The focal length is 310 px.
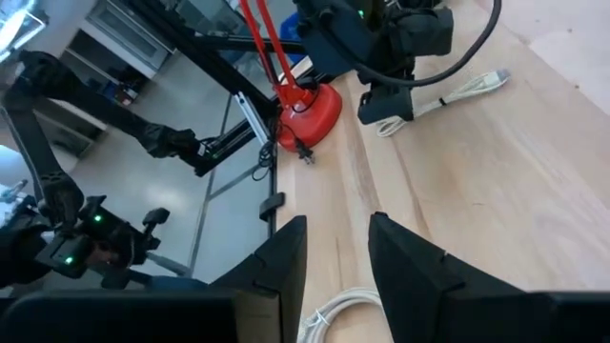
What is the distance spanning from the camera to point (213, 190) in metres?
2.730

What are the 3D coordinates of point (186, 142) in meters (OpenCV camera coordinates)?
(-0.296, -0.079, 0.761)

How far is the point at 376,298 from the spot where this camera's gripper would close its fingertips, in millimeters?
246

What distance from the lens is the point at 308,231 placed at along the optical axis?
0.461 meters

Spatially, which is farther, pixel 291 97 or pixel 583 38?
pixel 291 97

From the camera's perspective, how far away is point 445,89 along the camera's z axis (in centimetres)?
42.5

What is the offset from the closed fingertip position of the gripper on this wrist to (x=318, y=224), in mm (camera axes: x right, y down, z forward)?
(8, 55, 345)

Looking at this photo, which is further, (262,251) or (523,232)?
(523,232)

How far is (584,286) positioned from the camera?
0.767 feet

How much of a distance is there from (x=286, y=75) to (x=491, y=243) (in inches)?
16.34

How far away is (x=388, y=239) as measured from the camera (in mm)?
83

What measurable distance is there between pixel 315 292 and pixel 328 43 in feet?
0.969

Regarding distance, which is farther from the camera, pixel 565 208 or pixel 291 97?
pixel 291 97

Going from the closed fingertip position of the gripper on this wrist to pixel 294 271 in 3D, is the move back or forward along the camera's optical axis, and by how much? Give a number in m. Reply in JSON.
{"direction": "back", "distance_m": 0.038}

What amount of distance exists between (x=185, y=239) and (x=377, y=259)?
2.777 meters

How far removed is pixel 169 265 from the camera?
1.315 m

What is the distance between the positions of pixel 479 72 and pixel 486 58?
0.023 m

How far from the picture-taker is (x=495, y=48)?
0.403m

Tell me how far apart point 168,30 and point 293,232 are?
0.574m

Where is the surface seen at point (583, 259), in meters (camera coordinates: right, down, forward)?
(0.220, 0.068, 0.242)

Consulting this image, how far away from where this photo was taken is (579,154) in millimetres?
279

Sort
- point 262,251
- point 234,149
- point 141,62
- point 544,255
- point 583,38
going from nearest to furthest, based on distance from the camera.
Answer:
point 262,251, point 544,255, point 583,38, point 234,149, point 141,62

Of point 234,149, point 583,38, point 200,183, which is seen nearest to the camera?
point 583,38

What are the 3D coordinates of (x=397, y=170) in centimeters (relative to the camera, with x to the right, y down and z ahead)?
(12.2, -0.6, 40.8)

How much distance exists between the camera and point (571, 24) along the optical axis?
349 mm

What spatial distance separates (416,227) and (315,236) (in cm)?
15.2

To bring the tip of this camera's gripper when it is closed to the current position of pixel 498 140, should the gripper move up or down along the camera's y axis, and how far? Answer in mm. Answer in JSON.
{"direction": "up", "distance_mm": 56}
